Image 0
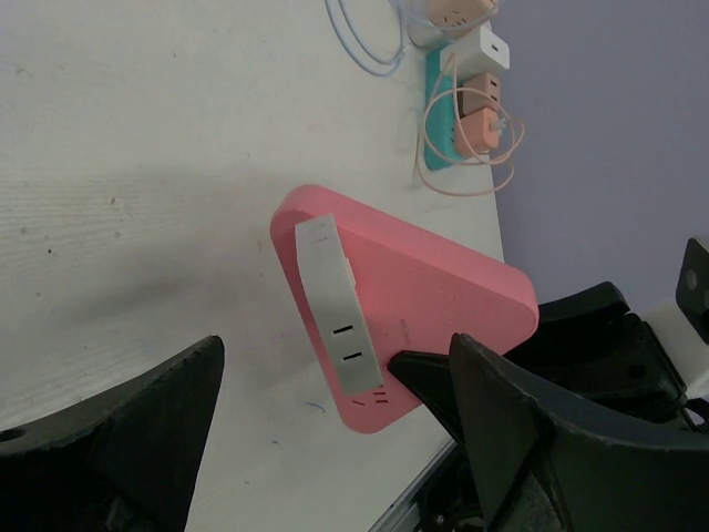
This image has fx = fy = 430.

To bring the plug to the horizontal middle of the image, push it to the left.
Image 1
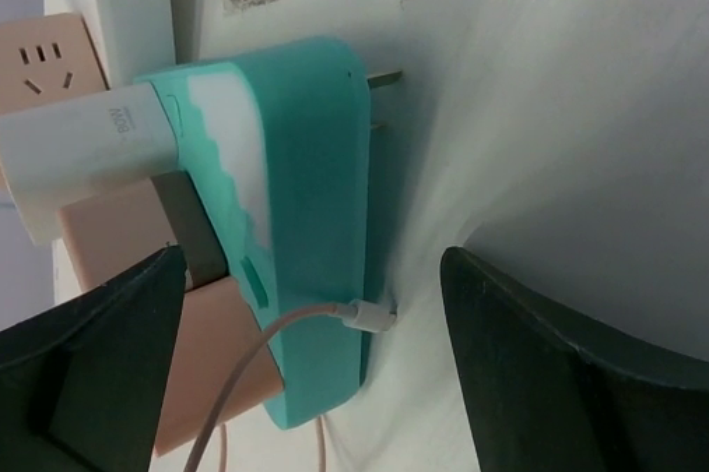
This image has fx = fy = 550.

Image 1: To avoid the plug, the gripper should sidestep right.
